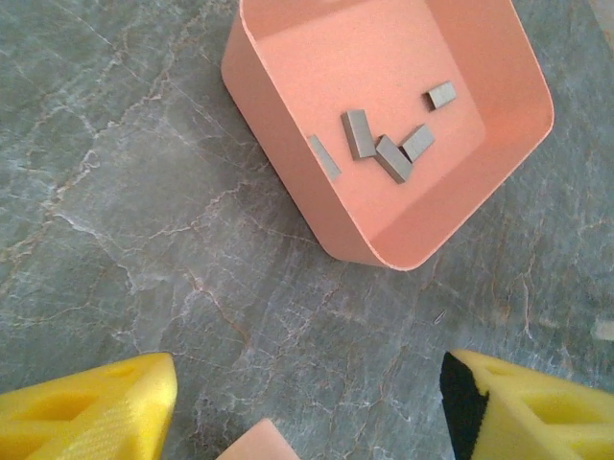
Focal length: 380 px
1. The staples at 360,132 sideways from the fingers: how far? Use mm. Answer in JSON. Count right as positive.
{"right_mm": 27}
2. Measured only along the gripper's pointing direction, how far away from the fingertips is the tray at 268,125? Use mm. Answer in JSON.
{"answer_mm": 91}
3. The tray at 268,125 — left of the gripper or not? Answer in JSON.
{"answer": true}
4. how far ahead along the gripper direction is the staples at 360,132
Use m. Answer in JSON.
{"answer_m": 0.135}
